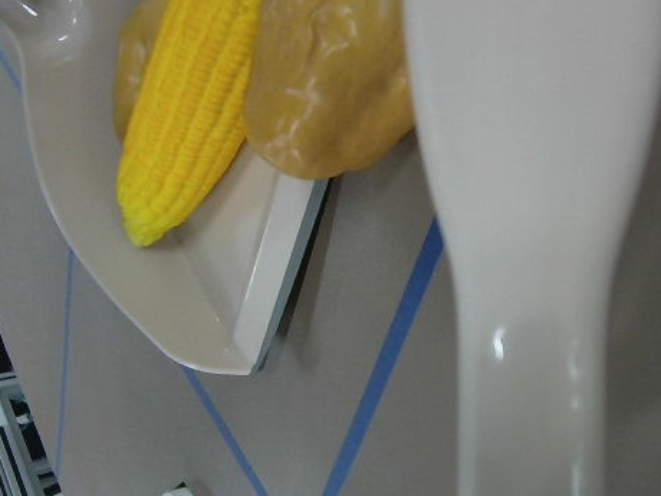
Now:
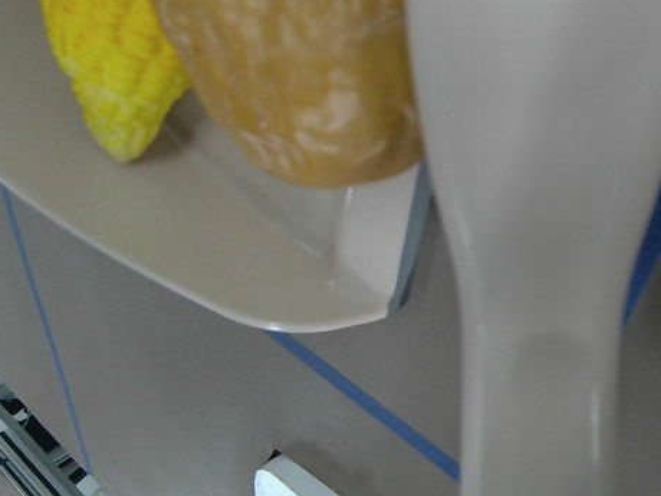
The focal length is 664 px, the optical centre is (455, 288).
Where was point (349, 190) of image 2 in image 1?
[242, 317]
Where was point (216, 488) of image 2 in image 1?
out of view
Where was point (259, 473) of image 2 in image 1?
[166, 495]
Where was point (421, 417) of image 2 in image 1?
[266, 475]
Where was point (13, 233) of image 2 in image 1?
[65, 272]
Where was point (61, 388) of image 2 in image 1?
[58, 398]
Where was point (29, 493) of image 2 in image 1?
[2, 489]
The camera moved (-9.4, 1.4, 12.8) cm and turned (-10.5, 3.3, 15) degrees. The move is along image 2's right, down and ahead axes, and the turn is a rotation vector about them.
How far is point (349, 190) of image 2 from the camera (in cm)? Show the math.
In image 1: (242, 317)
Lens distortion: small
With the camera's turn undone = (242, 317) rotated by (10.5, -3.3, -15) degrees = (198, 256)
Shift in x = 198 - 349 = -151 px
Pixels from centre = 198 - 455 = -257 px
Depth = (focal length * move right - pixels from centre * move ahead) / shift = (664 * (-9.4) - (-257) * 12.8) / (-151) = (-6241.6 - (-3289.6)) / (-151) = -2952 / (-151) = 19.5 cm
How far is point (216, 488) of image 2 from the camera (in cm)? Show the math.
In image 1: out of view, so can't triangulate
Depth by eye ~ 44.5 cm
